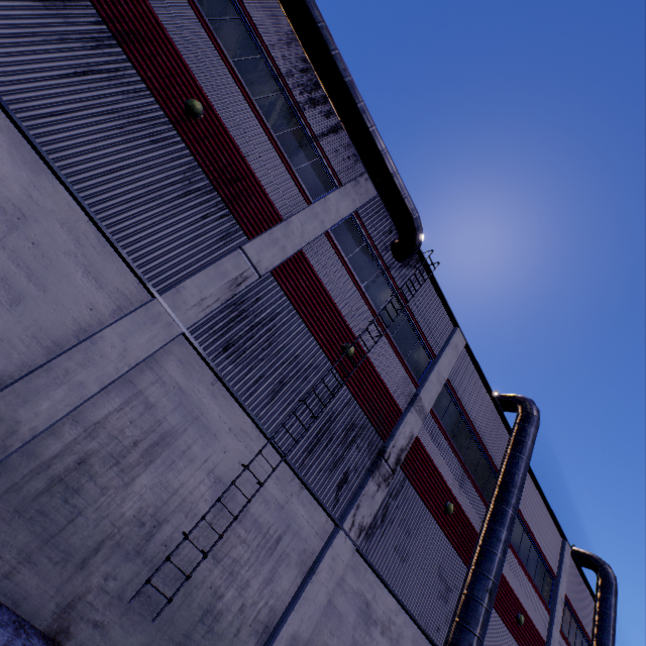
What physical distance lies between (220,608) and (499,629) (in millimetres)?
13888

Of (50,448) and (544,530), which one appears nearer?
(50,448)

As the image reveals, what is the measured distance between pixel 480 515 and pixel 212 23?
2073cm

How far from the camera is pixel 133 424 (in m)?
6.69

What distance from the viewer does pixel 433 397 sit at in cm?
1307

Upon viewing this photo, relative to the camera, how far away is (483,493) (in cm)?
1507

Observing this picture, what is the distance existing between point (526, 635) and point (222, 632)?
54.3ft

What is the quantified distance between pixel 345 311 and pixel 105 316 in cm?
680

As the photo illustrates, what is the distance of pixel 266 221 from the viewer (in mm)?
9477

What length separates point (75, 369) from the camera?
19.9 ft

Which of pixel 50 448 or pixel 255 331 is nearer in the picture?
pixel 50 448

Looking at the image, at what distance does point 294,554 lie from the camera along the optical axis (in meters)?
8.52

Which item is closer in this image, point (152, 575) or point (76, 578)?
point (76, 578)

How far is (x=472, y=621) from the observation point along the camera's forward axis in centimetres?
1016

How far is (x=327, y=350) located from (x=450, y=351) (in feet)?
22.7

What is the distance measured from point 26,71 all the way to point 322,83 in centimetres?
788

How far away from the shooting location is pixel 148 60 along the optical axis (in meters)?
7.97

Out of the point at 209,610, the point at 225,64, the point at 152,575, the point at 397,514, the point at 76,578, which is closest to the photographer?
the point at 76,578

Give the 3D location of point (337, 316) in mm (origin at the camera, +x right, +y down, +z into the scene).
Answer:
(485, -217, 10695)

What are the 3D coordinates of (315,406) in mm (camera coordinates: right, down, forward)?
(-226, 2481, 9625)

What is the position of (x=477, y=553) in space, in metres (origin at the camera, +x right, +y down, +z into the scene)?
(5.56, 8.27, 11.59)

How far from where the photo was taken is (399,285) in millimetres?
13047

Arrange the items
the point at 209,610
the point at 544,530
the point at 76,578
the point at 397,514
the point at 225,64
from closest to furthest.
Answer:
the point at 76,578 < the point at 209,610 < the point at 225,64 < the point at 397,514 < the point at 544,530
